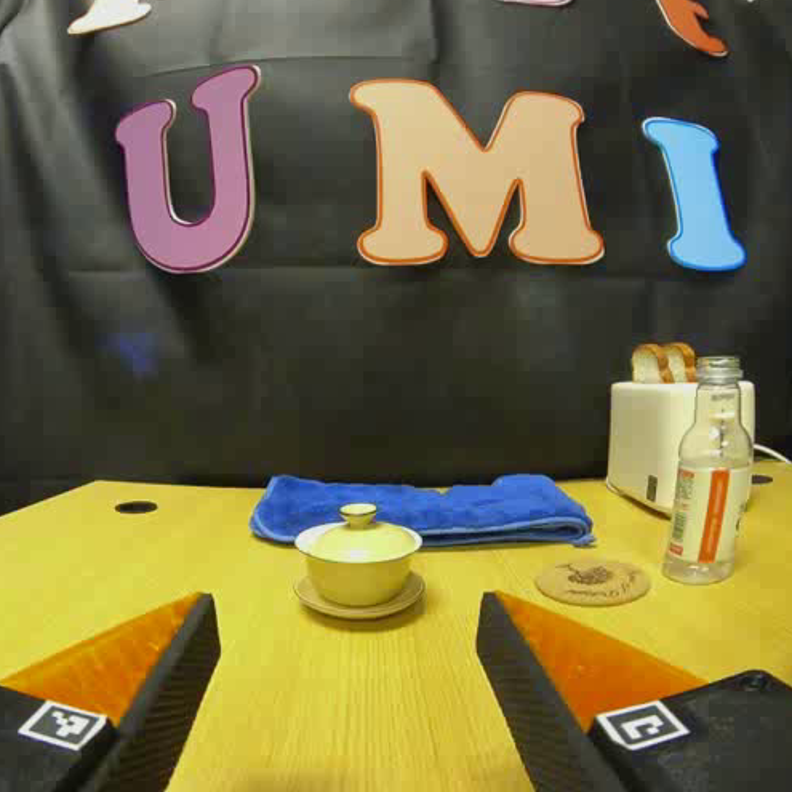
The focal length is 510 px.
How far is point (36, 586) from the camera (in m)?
0.309
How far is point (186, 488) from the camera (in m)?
0.673
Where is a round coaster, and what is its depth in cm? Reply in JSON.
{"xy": [581, 581], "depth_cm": 33.0}
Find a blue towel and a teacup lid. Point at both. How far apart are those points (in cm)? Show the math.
Blue towel: pixel (517, 509), depth ≈ 44.9 cm
Teacup lid: pixel (360, 541), depth ≈ 31.6 cm
Difference across the image ≈ 15.2 cm
Depth difference = 44.9 - 31.6 = 13.3 cm
Distance = sqrt(difference across the image^2 + depth difference^2) = sqrt(15.2^2 + 13.3^2) = 20.2 cm
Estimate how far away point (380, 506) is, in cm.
47.2
